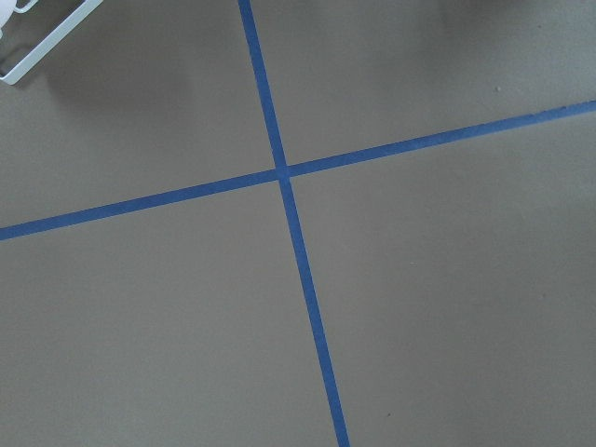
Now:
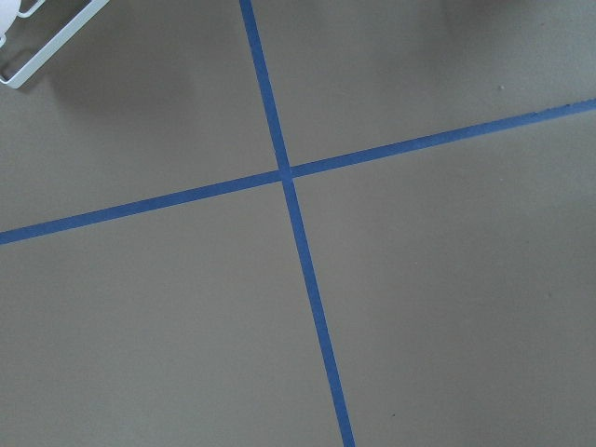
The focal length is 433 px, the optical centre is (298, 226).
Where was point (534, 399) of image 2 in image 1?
[528, 400]
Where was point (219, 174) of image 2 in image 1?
[215, 173]
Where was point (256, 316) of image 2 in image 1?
[252, 315]
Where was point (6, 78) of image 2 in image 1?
[2, 74]
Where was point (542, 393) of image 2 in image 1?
[536, 394]
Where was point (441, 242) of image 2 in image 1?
[437, 243]
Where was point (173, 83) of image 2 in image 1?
[170, 81]
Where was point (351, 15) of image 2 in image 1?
[349, 15]
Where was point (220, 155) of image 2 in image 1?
[216, 153]
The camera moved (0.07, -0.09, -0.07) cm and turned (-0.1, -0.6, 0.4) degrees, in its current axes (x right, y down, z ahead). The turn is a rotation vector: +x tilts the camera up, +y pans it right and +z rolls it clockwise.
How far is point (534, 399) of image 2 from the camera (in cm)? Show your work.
In image 1: (528, 400)
Lens distortion: small
Corrected for the turn = (528, 400) rotated by (0.1, 0.6, -0.4) degrees = (535, 398)
Shift in x = 535 - 534 = 1 px, too small to triangulate
Depth by eye ≈ 39.2 cm
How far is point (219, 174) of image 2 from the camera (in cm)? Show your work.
In image 1: (215, 173)
Lens distortion: small
Corrected for the turn = (215, 173) rotated by (0.1, 0.6, -0.4) degrees = (219, 173)
Shift in y = 173 - 174 = -1 px, too small to triangulate
Depth by eye ≈ 37.2 cm
